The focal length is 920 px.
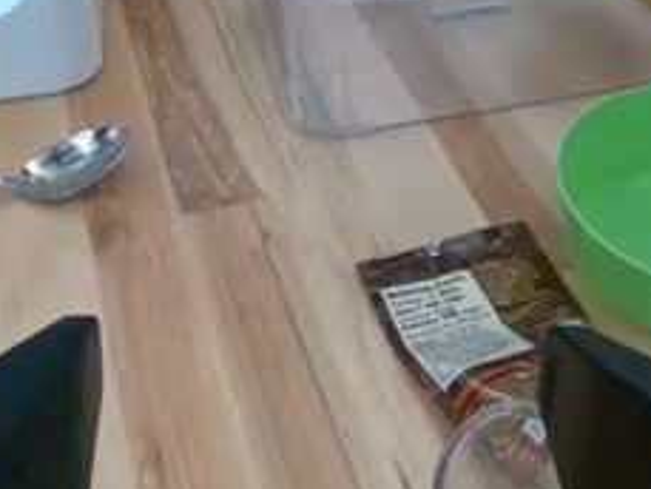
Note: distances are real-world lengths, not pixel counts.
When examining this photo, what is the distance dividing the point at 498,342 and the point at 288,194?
12.5 centimetres

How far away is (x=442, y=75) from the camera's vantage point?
45.0 centimetres

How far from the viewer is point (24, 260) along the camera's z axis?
412 mm

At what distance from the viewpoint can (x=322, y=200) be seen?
435 millimetres

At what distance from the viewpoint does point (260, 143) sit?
1.521ft

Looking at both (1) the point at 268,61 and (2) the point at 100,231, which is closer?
(2) the point at 100,231

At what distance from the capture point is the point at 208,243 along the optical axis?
419mm

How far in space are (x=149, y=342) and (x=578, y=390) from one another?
0.30m

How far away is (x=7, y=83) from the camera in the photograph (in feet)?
1.57

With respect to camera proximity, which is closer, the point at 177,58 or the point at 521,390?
the point at 521,390

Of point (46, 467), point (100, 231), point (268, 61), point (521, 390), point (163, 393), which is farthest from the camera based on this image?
point (268, 61)

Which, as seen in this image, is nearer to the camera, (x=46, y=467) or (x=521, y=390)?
(x=46, y=467)

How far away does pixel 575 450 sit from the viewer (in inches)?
3.88

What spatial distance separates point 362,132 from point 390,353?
0.444 feet

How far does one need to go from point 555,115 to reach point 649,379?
15.75 inches

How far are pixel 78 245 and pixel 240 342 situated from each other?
9.6 cm

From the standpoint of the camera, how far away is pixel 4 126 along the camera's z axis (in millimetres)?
476

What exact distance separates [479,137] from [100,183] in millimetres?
188

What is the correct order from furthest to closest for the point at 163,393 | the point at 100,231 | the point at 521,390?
the point at 100,231
the point at 163,393
the point at 521,390

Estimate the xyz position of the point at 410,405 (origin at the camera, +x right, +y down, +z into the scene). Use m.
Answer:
(0.031, 0.061, 0.361)

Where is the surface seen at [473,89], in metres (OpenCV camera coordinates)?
(0.072, -0.077, 0.461)

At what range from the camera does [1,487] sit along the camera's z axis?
0.07 meters

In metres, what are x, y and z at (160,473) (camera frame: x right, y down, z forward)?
(-0.062, 0.084, 0.341)
